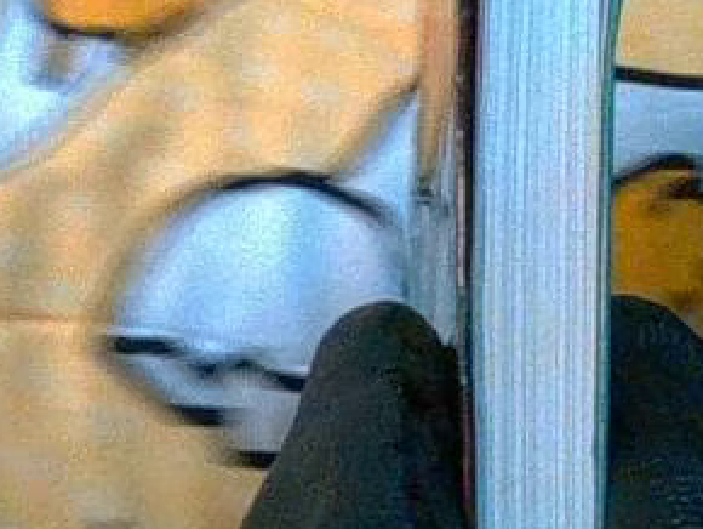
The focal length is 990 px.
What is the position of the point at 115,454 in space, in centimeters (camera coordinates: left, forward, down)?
(7.1, 30.2, 5.8)

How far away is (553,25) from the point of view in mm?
64

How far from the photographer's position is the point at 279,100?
334mm

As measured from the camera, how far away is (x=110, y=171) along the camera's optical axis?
1.073ft

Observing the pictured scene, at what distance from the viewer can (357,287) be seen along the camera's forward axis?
1.018 ft

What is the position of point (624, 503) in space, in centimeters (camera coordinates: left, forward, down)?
(-1.8, 6.4, 1.6)

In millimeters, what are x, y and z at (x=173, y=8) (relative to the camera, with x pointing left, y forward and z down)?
(66, 372, -96)

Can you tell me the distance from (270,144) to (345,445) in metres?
0.26

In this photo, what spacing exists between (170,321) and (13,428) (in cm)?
5.5

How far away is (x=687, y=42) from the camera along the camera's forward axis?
1.111ft

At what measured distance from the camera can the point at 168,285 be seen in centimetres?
31.1

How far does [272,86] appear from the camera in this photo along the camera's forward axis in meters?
0.34

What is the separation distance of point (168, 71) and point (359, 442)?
0.30 metres

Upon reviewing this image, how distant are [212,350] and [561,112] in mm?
252

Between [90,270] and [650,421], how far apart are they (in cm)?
26.4

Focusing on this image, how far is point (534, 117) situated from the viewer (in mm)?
64

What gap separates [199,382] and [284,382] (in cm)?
2.6

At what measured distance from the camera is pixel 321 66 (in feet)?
1.11
